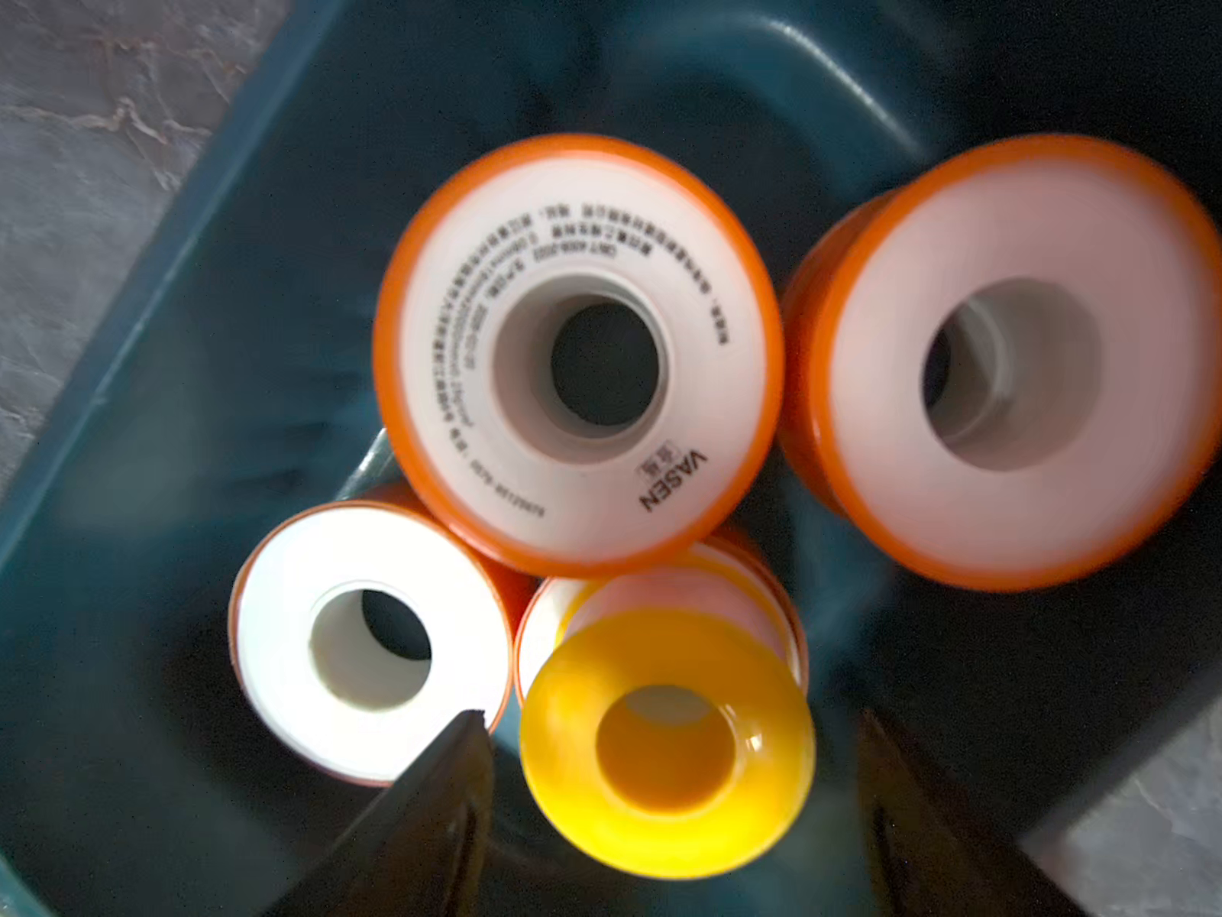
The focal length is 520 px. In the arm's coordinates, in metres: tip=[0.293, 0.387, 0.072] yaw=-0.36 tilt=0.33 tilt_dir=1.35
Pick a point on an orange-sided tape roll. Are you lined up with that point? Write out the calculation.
Orange-sided tape roll: at (600, 483)
Spot straight below the gripper: (672, 695)
Error right in the picture ≈ -0.013 m
Error up in the picture ≈ 0.045 m
Picture right, in the arm's axes = (cos(yaw), sin(yaw)) = (cos(-0.36), sin(-0.36)) = (0.936, -0.352)
Picture up, in the arm's axes = (-sin(yaw), cos(yaw)) = (0.352, 0.936)
Move = error right × picture right + error up × picture up = -0.013 × (0.936, -0.352) + 0.045 × (0.352, 0.936) = (0.004, 0.047) m
Target = tip + move = (0.293, 0.387) + (0.004, 0.047) = (0.297, 0.434) m
Distance to move = √(0.004² + 0.047²) = 0.047 m
Lined up (within 0.02 m)? 0.047 ≥ 0.02, so no
